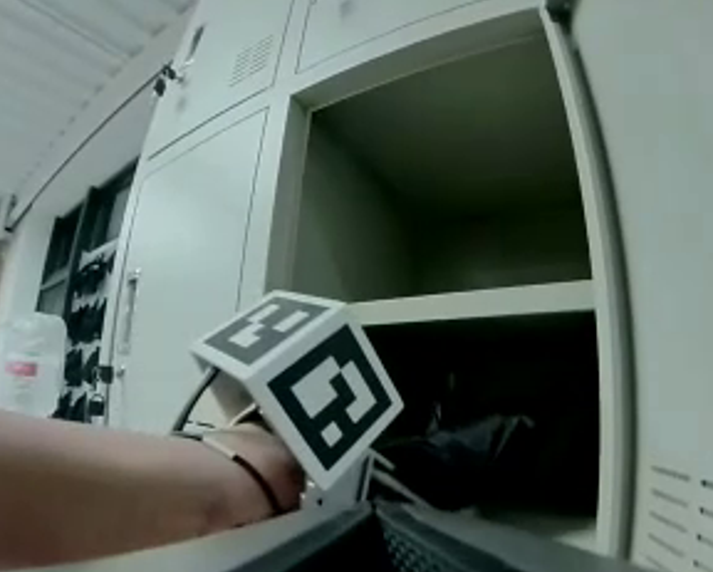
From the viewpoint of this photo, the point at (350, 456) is 6.4 in away.
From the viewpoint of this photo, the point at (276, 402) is 5.8 in away.
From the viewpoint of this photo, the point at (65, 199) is 112.9 in away.
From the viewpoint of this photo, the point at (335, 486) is 6.3 in away.
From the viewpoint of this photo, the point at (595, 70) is 7.7 in away.
